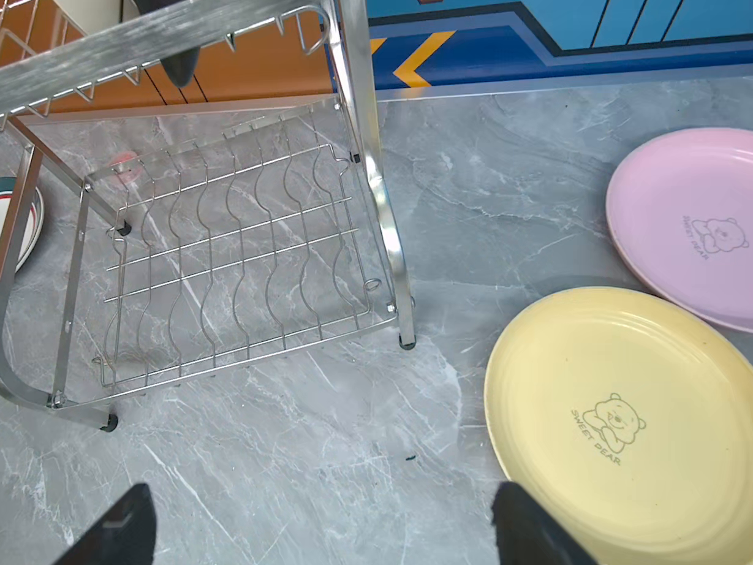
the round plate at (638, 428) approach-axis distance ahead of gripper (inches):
6.8
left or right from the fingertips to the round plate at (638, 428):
right
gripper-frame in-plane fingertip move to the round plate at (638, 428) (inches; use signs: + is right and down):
(9.9, 6.5)
